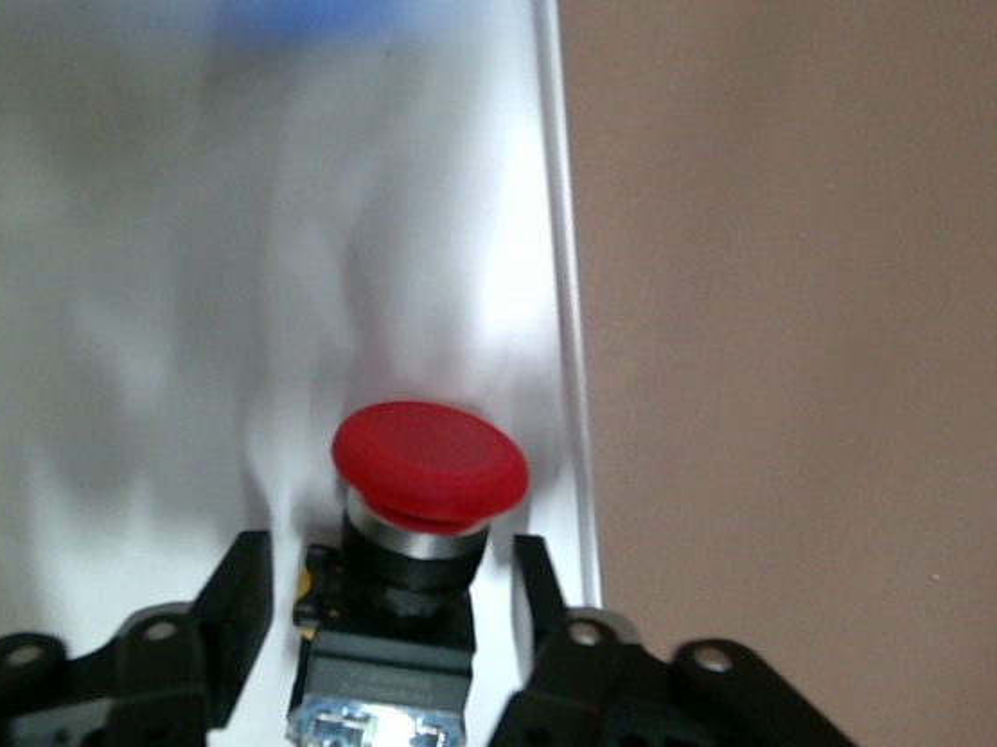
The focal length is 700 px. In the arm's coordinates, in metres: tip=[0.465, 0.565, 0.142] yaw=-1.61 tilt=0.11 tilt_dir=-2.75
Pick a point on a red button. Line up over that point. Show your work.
Red button: pixel (428, 464)
Spot straight below the gripper: (395, 571)
Gap right in the picture ≈ 0.008 m
Gap up in the picture ≈ 0.036 m
Picture right, in the arm's axes = (cos(yaw), sin(yaw)) = (cos(-1.61), sin(-1.61)) = (-0.039, -0.999)
Picture up, in the arm's axes = (-sin(yaw), cos(yaw)) = (0.999, -0.039)
Move = gap right × picture right + gap up × picture up = 0.008 × (-0.039, -0.999) + 0.036 × (0.999, -0.039) = (0.036, -0.009) m
New position = tip + move = (0.465, 0.565) + (0.036, -0.009) = (0.501, 0.556) m
Distance to move = √(0.036² + (-0.009)²) = 0.037 m
Lined up to begin with (within 0.02 m)? 0.037 ≥ 0.02, so no
